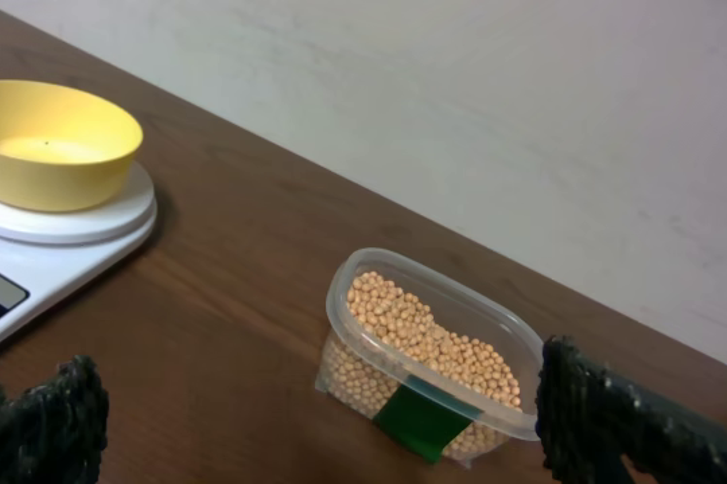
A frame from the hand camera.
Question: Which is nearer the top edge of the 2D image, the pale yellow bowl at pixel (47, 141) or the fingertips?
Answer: the pale yellow bowl at pixel (47, 141)

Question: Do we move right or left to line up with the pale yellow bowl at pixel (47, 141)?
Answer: left

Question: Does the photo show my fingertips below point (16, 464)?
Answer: no

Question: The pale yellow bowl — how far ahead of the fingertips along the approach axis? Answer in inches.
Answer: 10.6

